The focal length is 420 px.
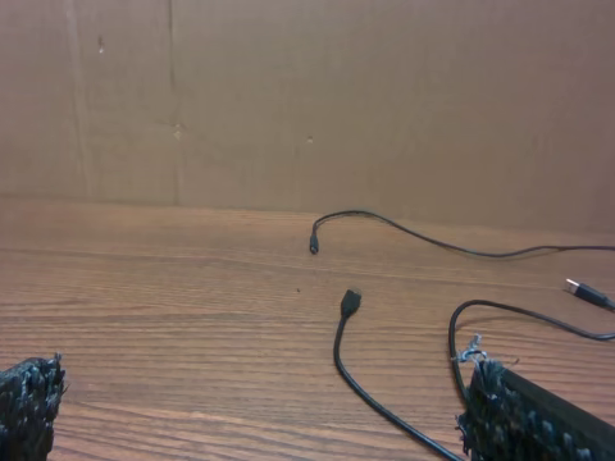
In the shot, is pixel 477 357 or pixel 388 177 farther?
pixel 388 177

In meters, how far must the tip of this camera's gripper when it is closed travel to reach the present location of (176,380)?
0.26

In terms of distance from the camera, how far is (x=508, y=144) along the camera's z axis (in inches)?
24.03

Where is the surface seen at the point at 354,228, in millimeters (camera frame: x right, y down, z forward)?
(65, -3, 604)

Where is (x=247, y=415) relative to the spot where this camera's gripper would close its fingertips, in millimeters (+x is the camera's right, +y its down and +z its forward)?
(-34, 100, 204)

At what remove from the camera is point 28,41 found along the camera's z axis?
0.53m

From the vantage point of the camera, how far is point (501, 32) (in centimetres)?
54.8

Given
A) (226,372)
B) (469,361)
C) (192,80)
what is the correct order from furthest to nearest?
1. (192,80)
2. (469,361)
3. (226,372)

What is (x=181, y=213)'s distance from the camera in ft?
1.99

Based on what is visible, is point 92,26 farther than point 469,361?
Yes

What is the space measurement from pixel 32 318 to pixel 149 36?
15.04 inches

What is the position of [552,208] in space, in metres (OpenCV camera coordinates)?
(0.364, -0.034, 0.654)

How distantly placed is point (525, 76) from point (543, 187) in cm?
16.6

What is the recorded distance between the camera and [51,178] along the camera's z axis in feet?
2.01

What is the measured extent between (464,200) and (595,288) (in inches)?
7.95

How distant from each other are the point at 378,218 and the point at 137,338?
397 millimetres

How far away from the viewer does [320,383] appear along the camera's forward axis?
1.095 ft

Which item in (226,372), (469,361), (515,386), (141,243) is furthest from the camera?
(141,243)

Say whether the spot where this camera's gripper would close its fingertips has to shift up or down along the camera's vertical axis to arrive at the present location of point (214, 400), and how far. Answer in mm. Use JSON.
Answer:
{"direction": "down", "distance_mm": 94}

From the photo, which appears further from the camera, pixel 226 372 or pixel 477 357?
pixel 477 357

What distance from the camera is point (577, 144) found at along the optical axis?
2.013ft

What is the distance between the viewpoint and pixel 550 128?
604 mm

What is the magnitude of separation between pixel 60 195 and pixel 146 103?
0.699 ft

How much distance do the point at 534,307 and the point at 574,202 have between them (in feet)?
0.91

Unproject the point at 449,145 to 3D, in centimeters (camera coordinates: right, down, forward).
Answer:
(19.9, -12.1, 60.8)

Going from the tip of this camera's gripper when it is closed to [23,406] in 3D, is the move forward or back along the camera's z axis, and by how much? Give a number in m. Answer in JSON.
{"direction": "back", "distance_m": 0.019}

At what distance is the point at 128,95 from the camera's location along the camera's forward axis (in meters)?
0.56
